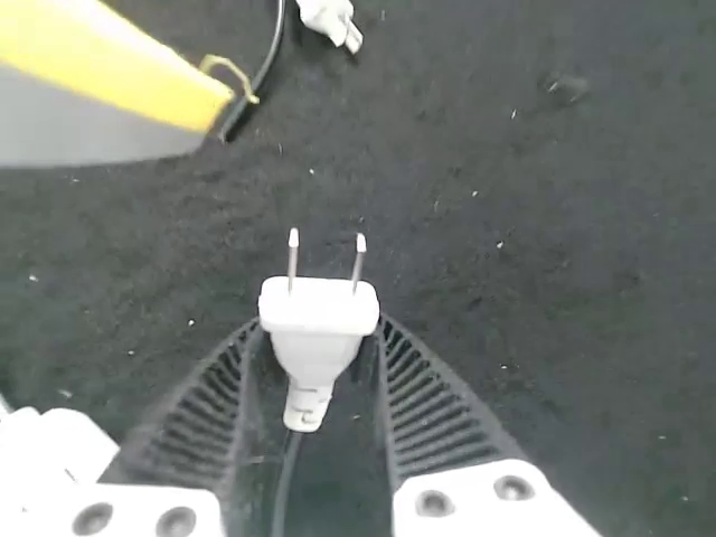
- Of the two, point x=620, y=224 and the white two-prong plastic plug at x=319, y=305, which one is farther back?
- Point x=620, y=224.
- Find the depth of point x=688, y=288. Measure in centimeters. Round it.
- 20 centimeters.
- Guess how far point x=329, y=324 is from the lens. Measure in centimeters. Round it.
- 11 centimeters.
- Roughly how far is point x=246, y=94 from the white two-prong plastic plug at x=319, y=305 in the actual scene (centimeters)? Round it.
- 12 centimeters.
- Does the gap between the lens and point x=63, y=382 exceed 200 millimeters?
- Nope.
